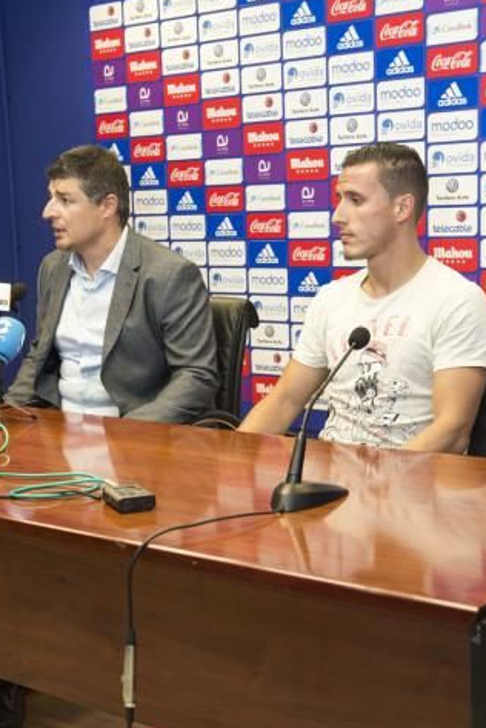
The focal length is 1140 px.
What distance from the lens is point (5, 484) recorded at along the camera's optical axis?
1751 mm

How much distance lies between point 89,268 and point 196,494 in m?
1.50

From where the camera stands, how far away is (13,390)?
9.94 feet

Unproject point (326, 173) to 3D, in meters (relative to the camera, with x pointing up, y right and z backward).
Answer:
(0.65, 0.29, -3.94)

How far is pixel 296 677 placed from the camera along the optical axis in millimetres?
1326

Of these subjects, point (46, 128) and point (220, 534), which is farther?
point (46, 128)

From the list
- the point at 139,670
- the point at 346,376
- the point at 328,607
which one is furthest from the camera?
the point at 346,376

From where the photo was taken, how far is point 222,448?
1.97 m

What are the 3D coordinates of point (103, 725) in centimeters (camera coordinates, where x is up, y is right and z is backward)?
(-78, -30, -245)

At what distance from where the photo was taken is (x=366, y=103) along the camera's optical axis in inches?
149

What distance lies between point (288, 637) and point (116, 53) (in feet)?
11.8

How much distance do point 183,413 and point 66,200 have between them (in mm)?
699

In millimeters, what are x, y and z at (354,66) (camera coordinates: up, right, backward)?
(979, 369, -3796)

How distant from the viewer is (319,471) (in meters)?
1.73

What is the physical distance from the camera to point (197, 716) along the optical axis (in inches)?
56.9

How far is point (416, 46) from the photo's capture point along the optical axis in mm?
3637

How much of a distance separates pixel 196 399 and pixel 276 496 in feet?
4.08

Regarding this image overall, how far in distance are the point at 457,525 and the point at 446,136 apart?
94.6 inches

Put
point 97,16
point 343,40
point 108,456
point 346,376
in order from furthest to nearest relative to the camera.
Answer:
point 97,16, point 343,40, point 346,376, point 108,456

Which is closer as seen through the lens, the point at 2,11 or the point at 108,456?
the point at 108,456

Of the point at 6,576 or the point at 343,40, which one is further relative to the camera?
the point at 343,40

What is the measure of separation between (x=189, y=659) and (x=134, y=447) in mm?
629

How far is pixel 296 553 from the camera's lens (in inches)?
51.4
